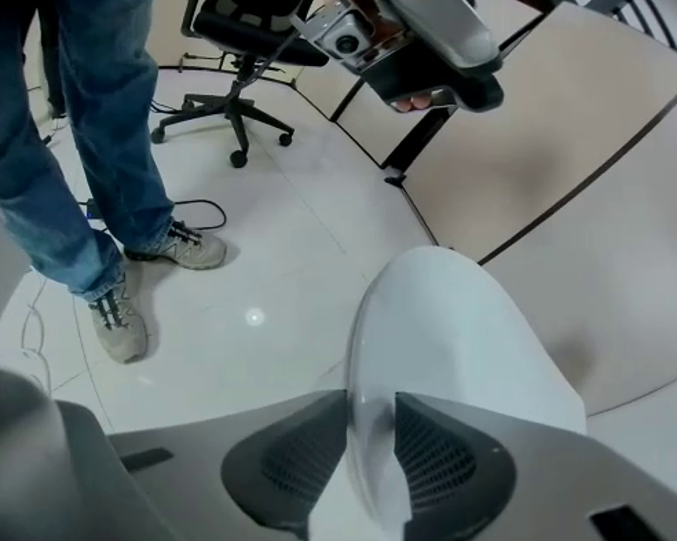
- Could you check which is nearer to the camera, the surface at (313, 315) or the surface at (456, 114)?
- The surface at (313, 315)
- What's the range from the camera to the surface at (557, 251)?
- ~0.588m
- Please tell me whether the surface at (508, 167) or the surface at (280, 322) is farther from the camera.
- The surface at (508, 167)
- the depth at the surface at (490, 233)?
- ~0.877m
